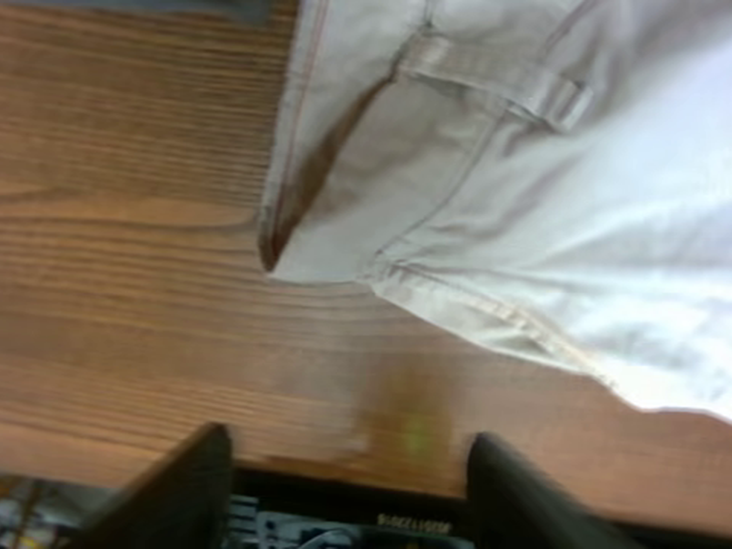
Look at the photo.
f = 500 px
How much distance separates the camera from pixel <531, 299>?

22cm.

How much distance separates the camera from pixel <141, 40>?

17cm.

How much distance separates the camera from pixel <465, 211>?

20cm.

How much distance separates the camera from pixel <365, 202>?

20cm.

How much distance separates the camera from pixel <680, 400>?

25cm.

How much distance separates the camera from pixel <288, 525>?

32cm.

